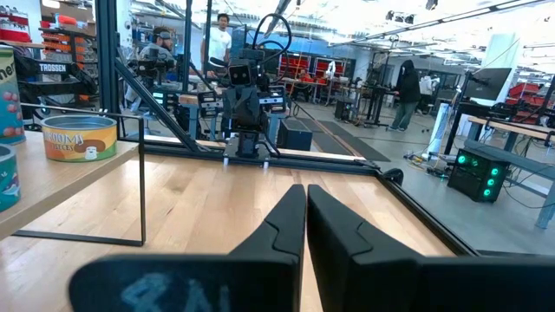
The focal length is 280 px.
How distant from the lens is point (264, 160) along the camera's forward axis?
2.548ft

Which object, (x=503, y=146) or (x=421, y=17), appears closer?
(x=503, y=146)

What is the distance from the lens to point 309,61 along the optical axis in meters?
4.921

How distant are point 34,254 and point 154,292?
1.451 feet

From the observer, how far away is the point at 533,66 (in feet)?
13.097

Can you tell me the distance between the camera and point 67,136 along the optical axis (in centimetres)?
26.3

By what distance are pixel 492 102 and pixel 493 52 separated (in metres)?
1.347

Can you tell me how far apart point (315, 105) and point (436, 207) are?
276.8 centimetres

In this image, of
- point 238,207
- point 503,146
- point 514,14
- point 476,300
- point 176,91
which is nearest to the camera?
point 476,300

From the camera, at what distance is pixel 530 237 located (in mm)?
2550

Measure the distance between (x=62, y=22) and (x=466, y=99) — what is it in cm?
512.7

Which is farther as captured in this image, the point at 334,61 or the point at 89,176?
the point at 334,61

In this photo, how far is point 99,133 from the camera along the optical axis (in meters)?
0.278

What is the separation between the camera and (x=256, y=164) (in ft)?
2.543

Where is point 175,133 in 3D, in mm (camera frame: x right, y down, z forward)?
(-269, -60, 750)

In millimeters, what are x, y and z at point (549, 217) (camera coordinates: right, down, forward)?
(2755, 632, 2807)

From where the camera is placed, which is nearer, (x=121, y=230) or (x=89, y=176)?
(x=89, y=176)

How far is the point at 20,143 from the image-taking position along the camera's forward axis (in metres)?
0.302

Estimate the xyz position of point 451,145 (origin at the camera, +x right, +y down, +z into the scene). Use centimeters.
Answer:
(255.2, -15.0, 406.5)

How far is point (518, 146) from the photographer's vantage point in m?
3.622

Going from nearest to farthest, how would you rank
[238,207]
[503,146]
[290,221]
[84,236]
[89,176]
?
[290,221], [89,176], [84,236], [238,207], [503,146]

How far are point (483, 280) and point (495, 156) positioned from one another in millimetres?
4155

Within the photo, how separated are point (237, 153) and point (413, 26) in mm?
5062
